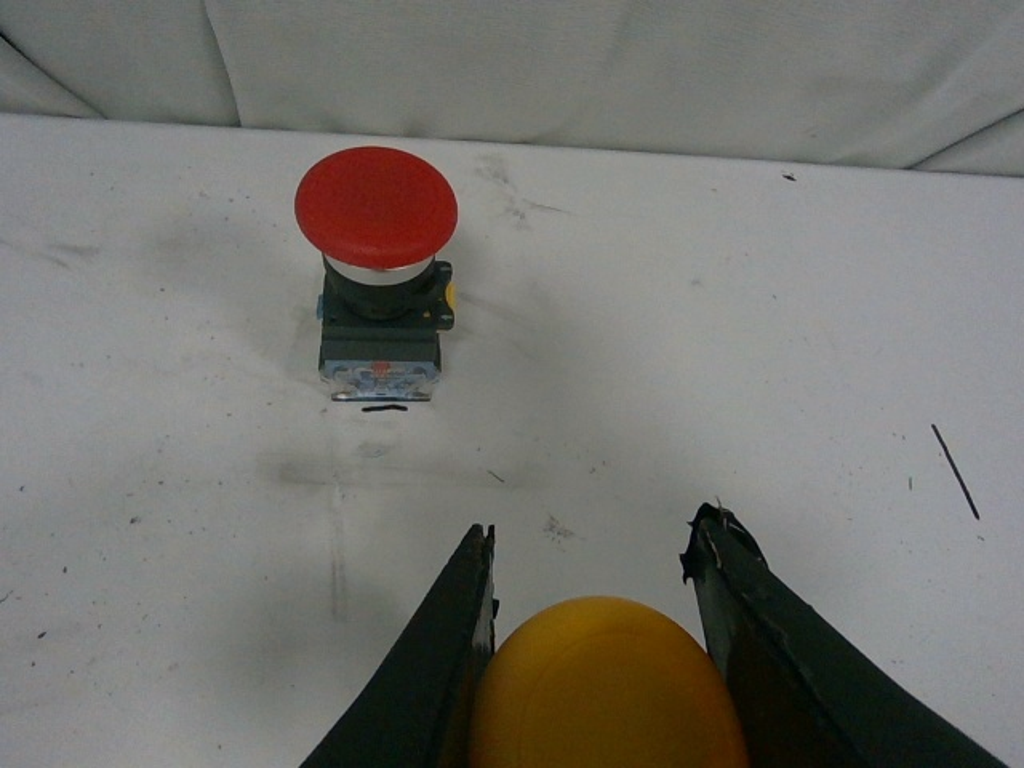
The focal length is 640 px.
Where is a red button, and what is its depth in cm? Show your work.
Position in the image: (375, 207)
Edges: (296, 208), (456, 208)
Apparent span = 456 - 296 = 160 px
Actual span: about 3.7 cm
Distance from the camera = focal length * actual span / apparent span = 640 * 3.7 / 160 = 14.8 cm
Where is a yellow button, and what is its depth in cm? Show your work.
Position in the image: (599, 684)
Edges: (482, 682), (722, 682)
Apparent span = 722 - 482 = 240 px
Actual span: about 3.1 cm
Distance from the camera = focal length * actual span / apparent span = 640 * 3.1 / 240 = 8.3 cm
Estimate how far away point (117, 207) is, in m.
0.228
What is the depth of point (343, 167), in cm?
15.5
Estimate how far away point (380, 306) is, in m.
0.167
